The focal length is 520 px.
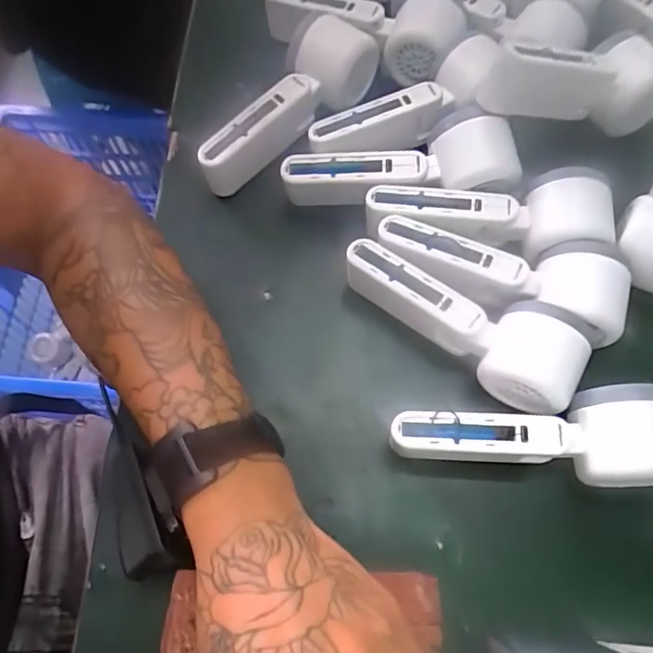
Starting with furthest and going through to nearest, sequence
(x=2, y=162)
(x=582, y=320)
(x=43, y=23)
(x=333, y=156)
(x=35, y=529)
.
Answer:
(x=43, y=23) → (x=35, y=529) → (x=333, y=156) → (x=582, y=320) → (x=2, y=162)

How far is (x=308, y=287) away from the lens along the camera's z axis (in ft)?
1.258

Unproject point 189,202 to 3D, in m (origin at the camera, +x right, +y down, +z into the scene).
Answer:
(-0.101, -0.091, 0.396)

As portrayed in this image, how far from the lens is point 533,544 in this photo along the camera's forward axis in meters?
0.318

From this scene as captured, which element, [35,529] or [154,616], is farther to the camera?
[35,529]

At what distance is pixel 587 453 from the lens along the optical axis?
30.0 cm

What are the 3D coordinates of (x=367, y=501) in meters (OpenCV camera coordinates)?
(0.027, 0.113, 0.331)

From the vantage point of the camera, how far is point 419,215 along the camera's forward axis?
36.0 centimetres

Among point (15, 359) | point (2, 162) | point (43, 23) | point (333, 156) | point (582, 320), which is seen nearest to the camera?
point (2, 162)

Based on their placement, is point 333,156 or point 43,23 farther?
point 43,23

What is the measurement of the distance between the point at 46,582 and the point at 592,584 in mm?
391

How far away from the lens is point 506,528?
32.1 centimetres

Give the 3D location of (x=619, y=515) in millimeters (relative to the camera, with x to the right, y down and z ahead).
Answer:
(183, 119, 318)

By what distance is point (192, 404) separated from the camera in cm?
27.3

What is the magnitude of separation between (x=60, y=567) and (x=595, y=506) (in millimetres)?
397

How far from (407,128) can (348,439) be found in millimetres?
231

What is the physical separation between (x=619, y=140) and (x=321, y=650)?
0.420 meters

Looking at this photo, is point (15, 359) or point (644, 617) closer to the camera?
point (644, 617)

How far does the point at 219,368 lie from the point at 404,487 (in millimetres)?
142

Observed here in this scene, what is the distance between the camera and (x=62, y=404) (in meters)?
0.527

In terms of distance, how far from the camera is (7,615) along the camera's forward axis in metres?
0.384

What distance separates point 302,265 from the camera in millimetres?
387

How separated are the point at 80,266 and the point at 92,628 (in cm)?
21.2
